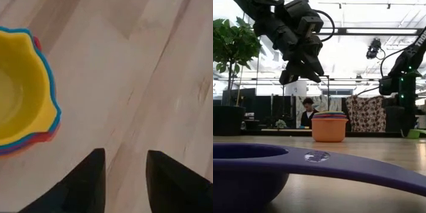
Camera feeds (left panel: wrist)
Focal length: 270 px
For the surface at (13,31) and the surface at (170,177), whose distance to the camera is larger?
The surface at (13,31) is deeper.
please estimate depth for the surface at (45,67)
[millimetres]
172 millimeters or so.
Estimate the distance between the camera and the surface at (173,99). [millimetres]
Its depth is about 335 millimeters.
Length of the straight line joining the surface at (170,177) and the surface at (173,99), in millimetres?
Roughly 266 millimeters in a straight line.
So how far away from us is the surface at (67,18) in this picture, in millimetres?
The camera is 269 millimeters from the surface at (67,18).
